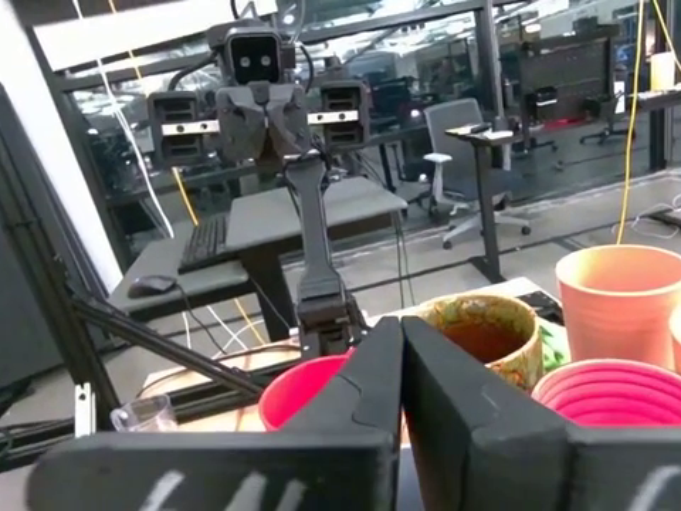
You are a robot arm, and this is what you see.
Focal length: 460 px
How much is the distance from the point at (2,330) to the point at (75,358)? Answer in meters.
about 2.62 meters
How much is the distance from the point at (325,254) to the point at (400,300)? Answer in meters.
about 2.27 meters
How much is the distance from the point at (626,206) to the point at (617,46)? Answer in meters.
about 1.82 meters
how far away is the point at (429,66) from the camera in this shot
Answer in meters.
about 3.70 meters
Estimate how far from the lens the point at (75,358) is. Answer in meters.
about 0.68 meters
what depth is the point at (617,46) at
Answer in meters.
about 2.13 meters
